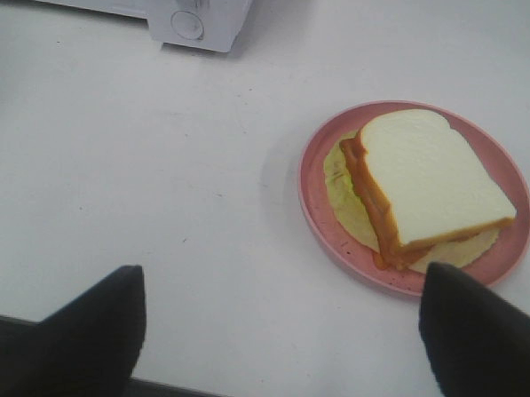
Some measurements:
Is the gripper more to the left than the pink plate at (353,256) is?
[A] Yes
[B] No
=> [A] Yes
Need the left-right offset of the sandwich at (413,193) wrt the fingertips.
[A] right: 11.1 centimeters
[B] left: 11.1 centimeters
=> [A] right: 11.1 centimeters
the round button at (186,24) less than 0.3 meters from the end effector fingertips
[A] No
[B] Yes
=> [A] No
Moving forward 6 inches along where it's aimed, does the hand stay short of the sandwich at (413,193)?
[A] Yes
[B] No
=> [A] Yes
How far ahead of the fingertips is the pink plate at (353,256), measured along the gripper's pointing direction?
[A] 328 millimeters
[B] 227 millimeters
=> [B] 227 millimeters
